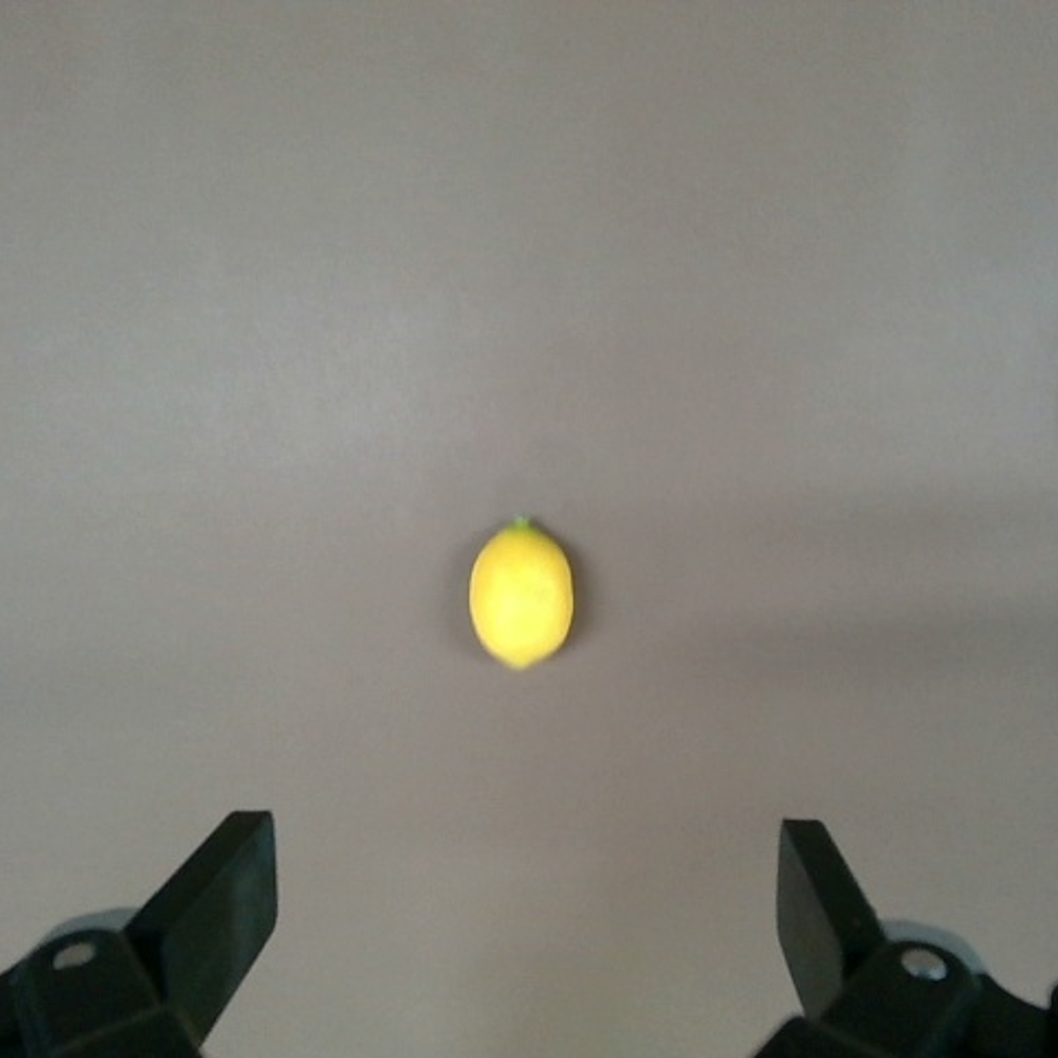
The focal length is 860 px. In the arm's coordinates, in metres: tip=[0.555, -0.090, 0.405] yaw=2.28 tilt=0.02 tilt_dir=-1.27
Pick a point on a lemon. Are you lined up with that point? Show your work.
Lemon: pixel (519, 589)
Going straight down, the gripper lands at: (576, 581)
Error right in the picture ~ -0.034 m
Error up in the picture ~ 0.004 m
Picture right, in the arm's axes = (cos(yaw), sin(yaw)) = (cos(2.28), sin(2.28)) = (-0.651, 0.759)
Picture up, in the arm's axes = (-sin(yaw), cos(yaw)) = (-0.759, -0.651)
Move = error right * picture right + error up * picture up = -0.034 * (-0.651, 0.759) + 0.004 * (-0.759, -0.651) = (0.019, -0.028) m
Target = tip + move = (0.555, -0.090) + (0.019, -0.028) = (0.574, -0.118) m
Distance to move = sqrt(0.019**2 + (-0.028)**2) = 0.034 m
Lined up (within 0.02 m)? 0.034 >= 0.02, so no
